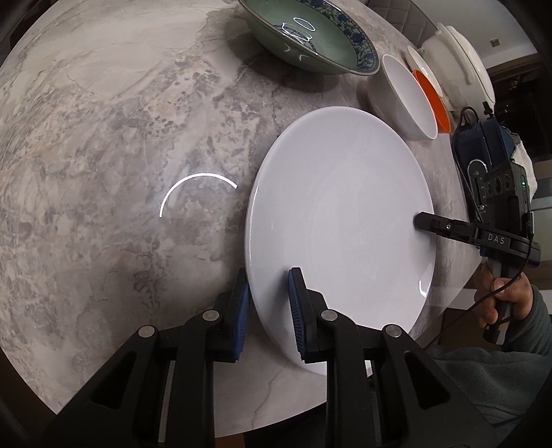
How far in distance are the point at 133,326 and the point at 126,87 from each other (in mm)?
160

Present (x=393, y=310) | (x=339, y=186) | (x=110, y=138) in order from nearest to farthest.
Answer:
(x=110, y=138), (x=339, y=186), (x=393, y=310)

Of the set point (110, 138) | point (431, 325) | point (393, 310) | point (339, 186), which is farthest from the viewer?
point (431, 325)

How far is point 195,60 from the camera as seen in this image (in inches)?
4.90

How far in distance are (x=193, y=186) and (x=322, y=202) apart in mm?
87

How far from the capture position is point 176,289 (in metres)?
0.113

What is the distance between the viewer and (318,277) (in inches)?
5.60

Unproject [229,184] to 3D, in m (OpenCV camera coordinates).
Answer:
(-0.025, -0.023, 0.131)

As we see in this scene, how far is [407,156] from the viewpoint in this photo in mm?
182

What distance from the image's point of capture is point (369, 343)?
0.064m

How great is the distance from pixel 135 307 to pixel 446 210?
17.25 inches

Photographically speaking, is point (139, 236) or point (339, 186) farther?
point (339, 186)

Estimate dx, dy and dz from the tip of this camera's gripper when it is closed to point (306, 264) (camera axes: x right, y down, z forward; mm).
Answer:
(24, -6, 7)

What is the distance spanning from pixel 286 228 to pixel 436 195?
29.5 centimetres

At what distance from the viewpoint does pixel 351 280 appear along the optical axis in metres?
0.158

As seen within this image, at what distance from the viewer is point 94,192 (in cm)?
9.5

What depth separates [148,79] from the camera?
4.32 inches

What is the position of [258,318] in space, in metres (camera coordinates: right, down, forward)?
(-0.007, 0.065, 0.131)

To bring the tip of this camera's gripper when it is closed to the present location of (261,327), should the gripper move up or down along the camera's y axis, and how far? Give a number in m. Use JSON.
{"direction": "down", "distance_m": 0.037}

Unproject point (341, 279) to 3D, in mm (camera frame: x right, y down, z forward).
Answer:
(56, 45, 153)

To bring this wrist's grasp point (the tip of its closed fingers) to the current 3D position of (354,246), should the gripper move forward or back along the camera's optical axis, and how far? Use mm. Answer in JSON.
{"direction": "forward", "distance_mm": 30}

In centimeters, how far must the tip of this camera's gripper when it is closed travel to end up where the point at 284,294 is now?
1.6

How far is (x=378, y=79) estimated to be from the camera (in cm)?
15.5

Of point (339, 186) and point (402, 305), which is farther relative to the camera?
point (402, 305)

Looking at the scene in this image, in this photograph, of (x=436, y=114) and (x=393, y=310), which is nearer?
(x=393, y=310)

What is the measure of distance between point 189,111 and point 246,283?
115mm

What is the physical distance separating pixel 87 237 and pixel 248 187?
109 mm
